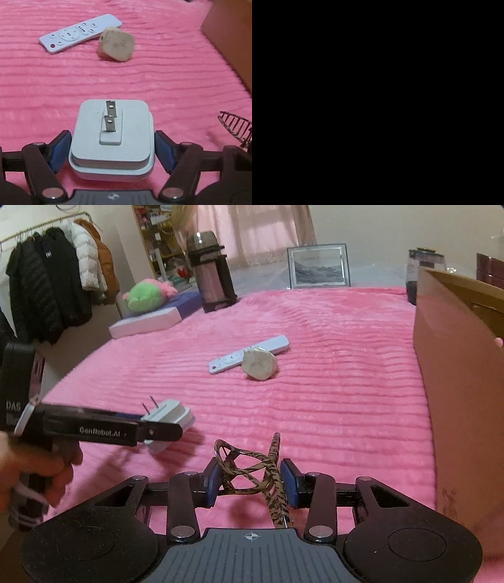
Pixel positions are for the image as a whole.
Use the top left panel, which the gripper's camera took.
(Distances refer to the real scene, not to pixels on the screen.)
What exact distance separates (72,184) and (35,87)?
0.397ft

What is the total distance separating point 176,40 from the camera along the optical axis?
38.1 centimetres

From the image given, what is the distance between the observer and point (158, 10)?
46.5cm

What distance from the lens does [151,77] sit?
287 mm

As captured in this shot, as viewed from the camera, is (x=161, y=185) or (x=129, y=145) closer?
(x=129, y=145)

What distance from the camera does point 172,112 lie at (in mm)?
252

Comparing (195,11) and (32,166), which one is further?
(195,11)

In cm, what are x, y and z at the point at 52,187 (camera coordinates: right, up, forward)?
(-2.5, -3.0, 6.5)

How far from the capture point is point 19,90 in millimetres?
210

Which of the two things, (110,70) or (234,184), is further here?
(110,70)

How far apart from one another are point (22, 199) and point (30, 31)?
11.63 inches

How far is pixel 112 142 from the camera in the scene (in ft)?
0.43

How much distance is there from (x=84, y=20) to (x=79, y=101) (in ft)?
0.55

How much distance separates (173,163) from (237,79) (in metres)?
0.32

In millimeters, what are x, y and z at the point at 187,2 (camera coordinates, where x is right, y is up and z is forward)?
(216, 336, 622)

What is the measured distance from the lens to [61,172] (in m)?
0.16

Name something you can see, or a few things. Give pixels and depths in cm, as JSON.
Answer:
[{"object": "cream rounded plug", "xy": [117, 44], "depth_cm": 28.5}, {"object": "white remote", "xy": [81, 36], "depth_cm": 29.8}, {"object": "pale grey plug adapter", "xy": [111, 141], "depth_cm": 13.1}]

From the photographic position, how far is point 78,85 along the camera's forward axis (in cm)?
24.2
